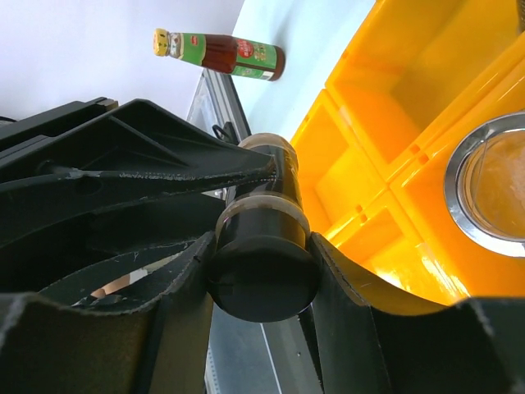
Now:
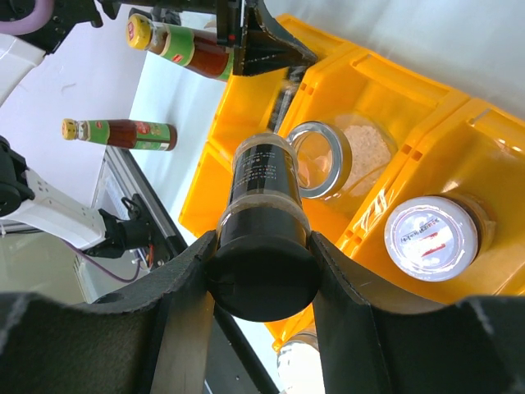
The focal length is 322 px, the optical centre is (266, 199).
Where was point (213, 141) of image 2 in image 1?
[333, 90]
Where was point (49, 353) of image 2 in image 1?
on the gripper
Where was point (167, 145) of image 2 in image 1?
[271, 74]
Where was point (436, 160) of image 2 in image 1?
out of view
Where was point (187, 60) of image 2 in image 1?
out of view
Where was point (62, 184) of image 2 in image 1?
[160, 95]
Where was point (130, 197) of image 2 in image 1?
[223, 124]
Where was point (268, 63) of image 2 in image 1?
out of view
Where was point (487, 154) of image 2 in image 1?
out of view
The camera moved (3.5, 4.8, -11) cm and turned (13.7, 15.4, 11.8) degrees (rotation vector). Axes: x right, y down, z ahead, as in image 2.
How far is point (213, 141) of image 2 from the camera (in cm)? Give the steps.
In image 1: (333, 90)
Lens distortion: small
With the camera's turn undone = (333, 90) rotated by (-13.7, -15.4, -11.8) degrees = (230, 170)
Disparity in y = 170 - 141 = 29 px
Pixels from centre = 170 - 199 = -29 px
Depth = (focal length * move down - pixels from centre * move ahead) / disparity = (322 * 4.8 - (-29) * (-11)) / 29 = (1545.6 - 319) / 29 = 1226.6 / 29 = 42.3 cm
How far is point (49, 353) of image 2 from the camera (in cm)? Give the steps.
In image 1: it moves with the camera, so can't triangulate
Estimated depth: about 3.8 cm
